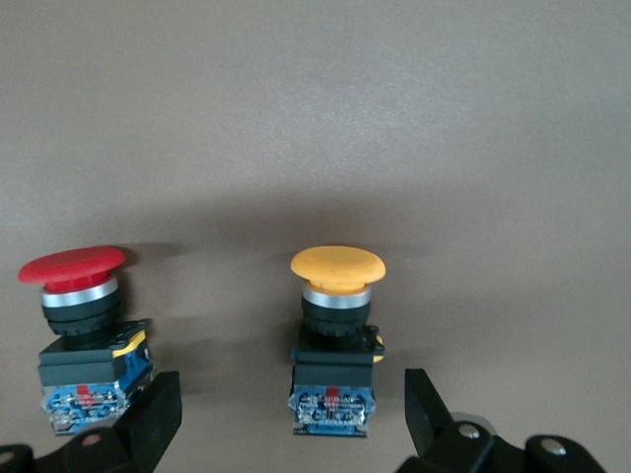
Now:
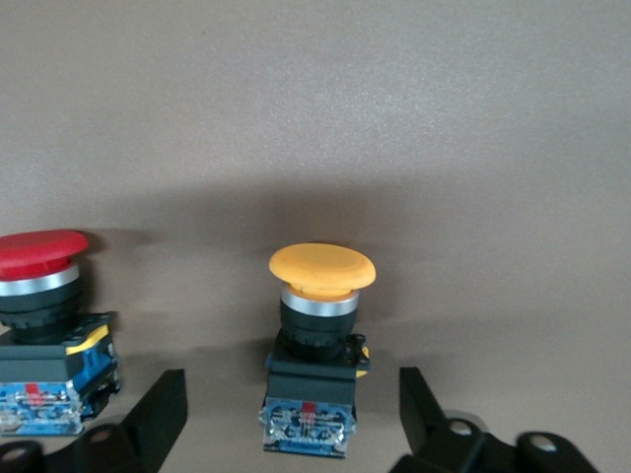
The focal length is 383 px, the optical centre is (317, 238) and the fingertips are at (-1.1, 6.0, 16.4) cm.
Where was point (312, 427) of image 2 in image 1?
[336, 409]
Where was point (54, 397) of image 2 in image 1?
[102, 397]
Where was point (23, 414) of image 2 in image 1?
[75, 414]
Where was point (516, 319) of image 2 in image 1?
[511, 304]
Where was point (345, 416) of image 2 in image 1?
[365, 398]
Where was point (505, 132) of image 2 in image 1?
[491, 138]
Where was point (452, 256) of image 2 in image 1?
[451, 250]
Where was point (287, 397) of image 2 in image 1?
[313, 384]
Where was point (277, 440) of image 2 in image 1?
[305, 424]
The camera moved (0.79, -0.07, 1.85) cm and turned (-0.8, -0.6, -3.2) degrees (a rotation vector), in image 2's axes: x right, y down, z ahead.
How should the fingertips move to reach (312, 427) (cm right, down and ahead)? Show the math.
In image 1: (336, 409)
Lens distortion: small
Without the rotation = (336, 409) rotated by (0.8, 0.6, 3.2) degrees = (331, 404)
Shift in y = 404 - 427 = -23 px
Pixels from centre = 404 - 238 = 166 px
Depth = (focal length * move down - pixels from centre * move ahead) / shift = (383 * (-0.07) - 166 * 1.85) / (-23) = (-26.81 - 307.1) / (-23) = -333.91 / (-23) = 14.5 cm
Right of the camera = (x - centre x) * depth / focal length = (312 - 317) * 14.5 / 383 = -0.2 cm
Down from the camera = (y - centre y) * depth / focal length = (427 - 238) * 14.5 / 383 = 7.2 cm
From the fingertips = (right, down, depth) - fingertips = (-0.2, 7.2, 14.5) - (-1.1, 6.0, 16.4) = (0.9, 1.2, -1.9) cm
Between the fingers? maybe
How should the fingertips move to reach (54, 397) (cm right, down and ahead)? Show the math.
In image 1: (102, 397)
Lens distortion: small
Without the rotation = (102, 397) rotated by (0.8, 0.6, 3.2) degrees = (100, 378)
Shift in x = 100 - 54 = 46 px
Pixels from centre = 100 - 317 = -217 px
Depth = (focal length * move right - pixels from centre * move ahead) / shift = (383 * 0.79 - (-217) * 1.85) / 46 = (302.57 - (-401.45)) / 46 = 704.02 / 46 = 15.3 cm
Right of the camera ≈ -10.7 cm
Down from the camera ≈ 6.5 cm
From the fingertips = (right, down, depth) - fingertips = (-10.7, 6.5, 15.3) - (-1.1, 6.0, 16.4) = (-9.6, 0.5, -1.1) cm
Between the fingers? no
